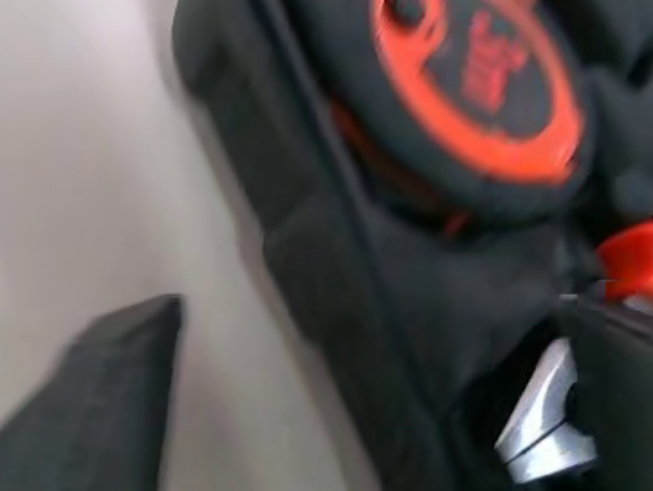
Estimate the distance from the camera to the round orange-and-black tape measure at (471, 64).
124 mm
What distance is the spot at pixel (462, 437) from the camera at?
100 mm
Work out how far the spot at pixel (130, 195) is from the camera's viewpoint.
119 mm
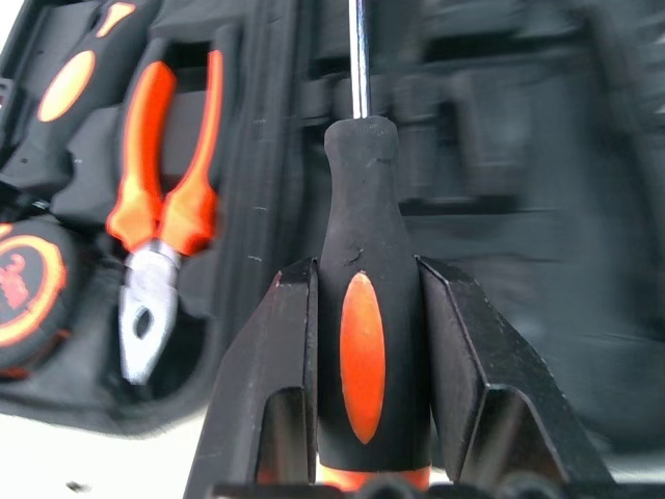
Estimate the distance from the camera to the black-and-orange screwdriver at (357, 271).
78 mm
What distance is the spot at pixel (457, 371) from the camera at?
63 mm
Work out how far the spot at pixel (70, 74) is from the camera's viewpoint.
183 mm
